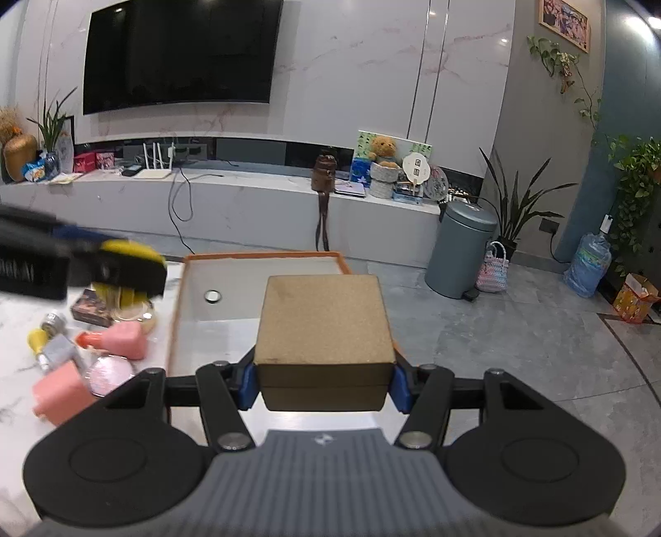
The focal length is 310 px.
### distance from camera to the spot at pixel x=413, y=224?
4.6ft.

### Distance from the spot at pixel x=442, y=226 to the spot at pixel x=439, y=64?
About 2.8ft, straight-line.

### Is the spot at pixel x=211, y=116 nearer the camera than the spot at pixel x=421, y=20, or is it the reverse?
It's the spot at pixel x=421, y=20.

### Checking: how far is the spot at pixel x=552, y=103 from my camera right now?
3.9ft or so.

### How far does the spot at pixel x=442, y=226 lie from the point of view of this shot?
The camera is 4.2ft from the spot at pixel x=442, y=226.

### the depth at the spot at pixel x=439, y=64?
Maybe 3.9ft.

